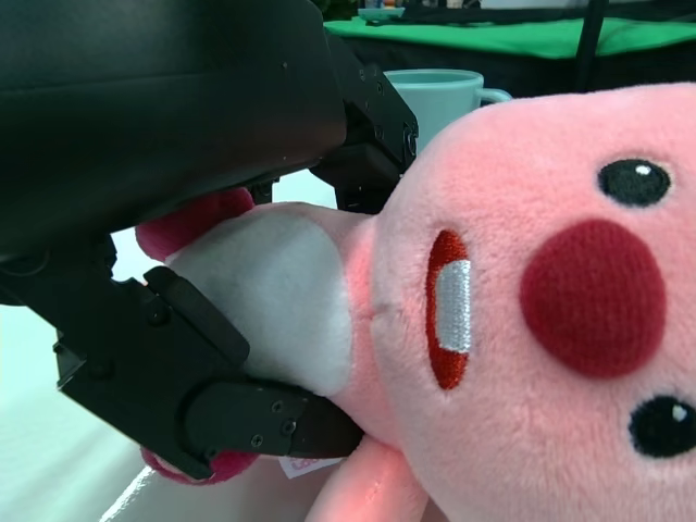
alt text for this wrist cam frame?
A black robot gripper holds a pink plush toy sideways above a white surface, with a light teal mug behind it.
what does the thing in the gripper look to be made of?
soft plush fabric
How much more distant than the doll located at (522,306) is pixel (240,422) in cm?
2.3 cm
So how far is pixel (661,119) from pixel (204,76) in cm?
6.6 cm
Compute the norm of the vector from pixel (137,474) to the doll located at (522,306). Give it in cm.
14.7 cm
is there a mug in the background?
Yes, a light teal mug with a handle is partly visible behind the gripper.
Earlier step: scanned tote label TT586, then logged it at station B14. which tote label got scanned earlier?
The scanned tote label was TT586.
